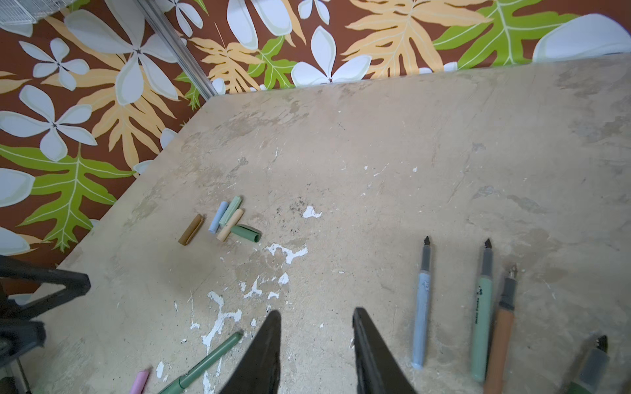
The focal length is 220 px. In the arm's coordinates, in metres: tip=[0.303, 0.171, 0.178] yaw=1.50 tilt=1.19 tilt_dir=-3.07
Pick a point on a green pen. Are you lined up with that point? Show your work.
Green pen: pixel (485, 282)
Going straight down, the gripper lands at: (371, 361)
Offset right in the image ≈ 0.118 m
Offset up in the image ≈ 0.052 m
Image right, in the arm's axes = (cos(yaw), sin(yaw)) = (cos(1.50), sin(1.50)) = (0.071, 0.997)
Image up, in the arm's axes = (-sin(yaw), cos(yaw)) = (-0.997, 0.071)
Move = offset right * image right + offset up * image up = 0.118 * (0.071, 0.997) + 0.052 * (-0.997, 0.071) = (-0.043, 0.121) m
Goal = tip + move = (0.303, 0.171) + (-0.043, 0.121) = (0.260, 0.292) m
Length of the move = sqrt((-0.043)^2 + 0.121^2) = 0.128 m
Lined up (within 0.02 m)? 0.128 >= 0.02, so no
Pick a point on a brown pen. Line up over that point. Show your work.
Brown pen: pixel (496, 365)
Going straight down, the gripper lands at: (371, 361)
Offset right in the image ≈ 0.101 m
Offset up in the image ≈ -0.007 m
Image right, in the arm's axes = (cos(yaw), sin(yaw)) = (cos(1.50), sin(1.50)) = (0.071, 0.997)
Image up, in the arm's axes = (-sin(yaw), cos(yaw)) = (-0.997, 0.071)
Move = offset right * image right + offset up * image up = 0.101 * (0.071, 0.997) + (-0.007) * (-0.997, 0.071) = (0.014, 0.100) m
Goal = tip + move = (0.303, 0.171) + (0.014, 0.100) = (0.317, 0.271) m
Length of the move = sqrt(0.014^2 + 0.100^2) = 0.101 m
Lined up before the move (within 0.02 m)? 0.101 >= 0.02, so no
